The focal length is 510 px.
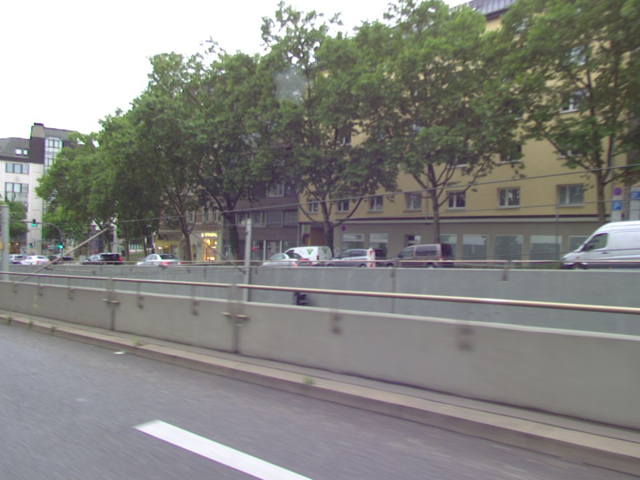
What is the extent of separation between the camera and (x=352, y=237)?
44467mm

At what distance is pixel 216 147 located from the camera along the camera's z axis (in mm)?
42499

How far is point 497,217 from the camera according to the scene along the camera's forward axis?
3489cm

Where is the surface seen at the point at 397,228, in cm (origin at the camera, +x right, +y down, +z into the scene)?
(624, -84, 4091)

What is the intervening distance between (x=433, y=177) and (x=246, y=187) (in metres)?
18.6

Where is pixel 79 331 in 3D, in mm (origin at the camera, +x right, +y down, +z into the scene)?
(-4417, 1633, 9517)

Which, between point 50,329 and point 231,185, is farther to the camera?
point 231,185

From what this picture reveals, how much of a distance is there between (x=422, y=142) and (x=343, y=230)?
443 inches

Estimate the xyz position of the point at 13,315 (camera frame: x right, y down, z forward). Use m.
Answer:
(-6.94, 1.68, 11.76)

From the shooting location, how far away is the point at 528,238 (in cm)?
3346

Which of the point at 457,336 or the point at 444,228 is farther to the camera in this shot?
the point at 444,228

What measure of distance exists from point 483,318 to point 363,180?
18.1 m

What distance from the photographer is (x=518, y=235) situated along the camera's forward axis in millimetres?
33916

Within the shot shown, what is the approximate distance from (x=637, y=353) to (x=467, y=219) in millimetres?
25816

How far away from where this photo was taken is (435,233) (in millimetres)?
38488

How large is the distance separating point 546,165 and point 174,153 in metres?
27.7

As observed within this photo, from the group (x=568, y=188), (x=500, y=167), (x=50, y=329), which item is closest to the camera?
(x=50, y=329)

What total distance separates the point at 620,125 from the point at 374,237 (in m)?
23.7

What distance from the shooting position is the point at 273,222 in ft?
171

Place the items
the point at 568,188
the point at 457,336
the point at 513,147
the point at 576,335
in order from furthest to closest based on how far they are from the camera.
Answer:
the point at 568,188
the point at 513,147
the point at 457,336
the point at 576,335

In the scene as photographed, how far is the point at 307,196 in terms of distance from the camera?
40975mm

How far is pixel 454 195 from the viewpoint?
3760 centimetres
